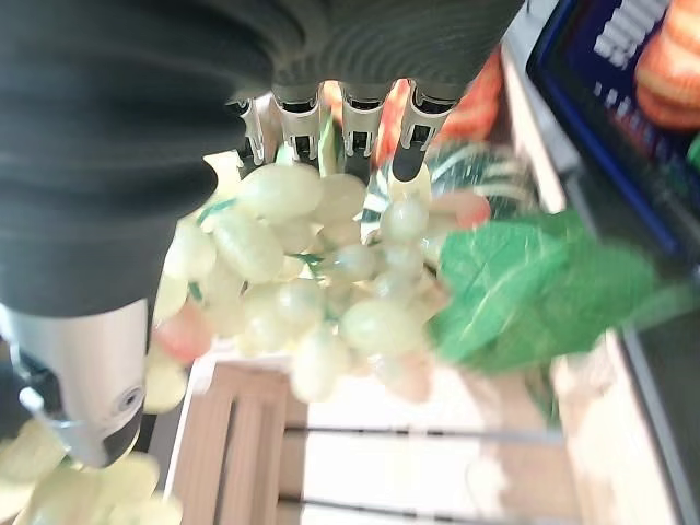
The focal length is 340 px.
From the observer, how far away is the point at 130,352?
7.5cm

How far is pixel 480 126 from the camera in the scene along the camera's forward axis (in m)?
0.419

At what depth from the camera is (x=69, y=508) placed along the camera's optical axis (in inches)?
4.48

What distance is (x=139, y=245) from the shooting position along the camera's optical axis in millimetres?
62

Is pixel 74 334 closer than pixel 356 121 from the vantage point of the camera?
Yes

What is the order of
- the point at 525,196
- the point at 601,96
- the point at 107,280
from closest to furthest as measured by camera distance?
the point at 107,280, the point at 525,196, the point at 601,96

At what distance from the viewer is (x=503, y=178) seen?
0.347 m

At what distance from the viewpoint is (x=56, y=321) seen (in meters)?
0.062

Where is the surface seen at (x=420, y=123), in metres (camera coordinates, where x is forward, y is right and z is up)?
(0.122, 0.031, 0.054)

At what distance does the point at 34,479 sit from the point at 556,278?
0.192 metres

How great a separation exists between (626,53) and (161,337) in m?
0.639

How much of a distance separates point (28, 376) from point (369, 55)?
3.59 inches

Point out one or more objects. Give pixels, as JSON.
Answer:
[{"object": "green leaf", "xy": [526, 289]}]

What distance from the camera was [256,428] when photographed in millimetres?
425

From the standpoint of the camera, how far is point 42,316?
6.1cm

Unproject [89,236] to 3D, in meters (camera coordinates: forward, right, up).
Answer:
(0.055, -0.038, 0.007)

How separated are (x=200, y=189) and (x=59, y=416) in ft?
0.182

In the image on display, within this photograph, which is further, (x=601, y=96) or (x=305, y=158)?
(x=601, y=96)
